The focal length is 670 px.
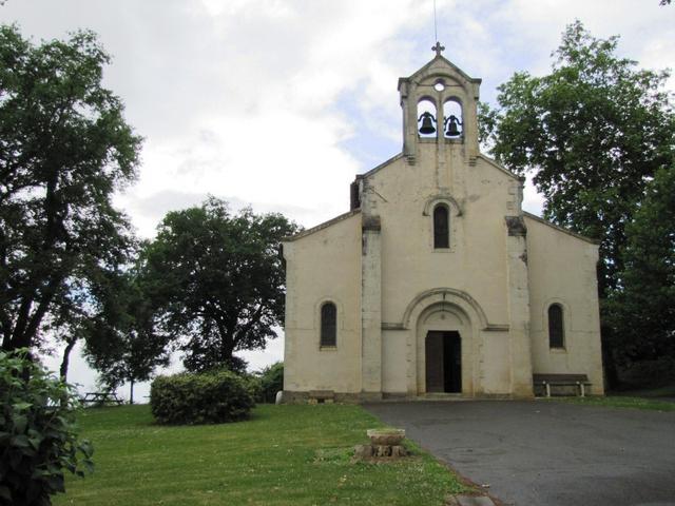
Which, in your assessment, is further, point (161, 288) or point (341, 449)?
point (161, 288)

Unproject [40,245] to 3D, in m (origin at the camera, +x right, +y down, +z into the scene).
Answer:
(-11.99, -0.32, 27.20)

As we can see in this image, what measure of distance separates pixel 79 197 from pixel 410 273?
14.2 metres

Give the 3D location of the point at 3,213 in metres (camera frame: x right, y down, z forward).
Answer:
(-13.02, -1.54, 26.28)

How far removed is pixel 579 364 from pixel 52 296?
20.9 meters

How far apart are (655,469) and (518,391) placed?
14.9 meters

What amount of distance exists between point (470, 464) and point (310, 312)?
15.7m

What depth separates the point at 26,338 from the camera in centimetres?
2762

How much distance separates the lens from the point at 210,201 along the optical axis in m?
48.2

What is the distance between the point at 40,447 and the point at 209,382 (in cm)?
1443

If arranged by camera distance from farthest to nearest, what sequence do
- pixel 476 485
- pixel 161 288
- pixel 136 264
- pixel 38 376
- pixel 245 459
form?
pixel 161 288, pixel 136 264, pixel 245 459, pixel 476 485, pixel 38 376

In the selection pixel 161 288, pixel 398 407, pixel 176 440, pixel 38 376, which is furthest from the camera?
pixel 161 288

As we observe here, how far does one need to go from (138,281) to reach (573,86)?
2759cm

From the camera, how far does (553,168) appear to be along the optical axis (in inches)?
1467

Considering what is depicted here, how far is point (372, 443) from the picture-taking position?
1098 centimetres

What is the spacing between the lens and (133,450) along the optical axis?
14.1m

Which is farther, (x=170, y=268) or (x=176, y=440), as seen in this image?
(x=170, y=268)

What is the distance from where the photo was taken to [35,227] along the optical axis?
27922 mm

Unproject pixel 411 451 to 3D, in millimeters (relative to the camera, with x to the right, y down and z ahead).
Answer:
(1273, 3405, 11539)

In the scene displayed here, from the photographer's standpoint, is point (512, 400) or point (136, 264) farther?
point (136, 264)

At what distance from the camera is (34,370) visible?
6.48 meters

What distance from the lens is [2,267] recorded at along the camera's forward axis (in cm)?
2523

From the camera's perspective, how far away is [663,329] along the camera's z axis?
29.6m
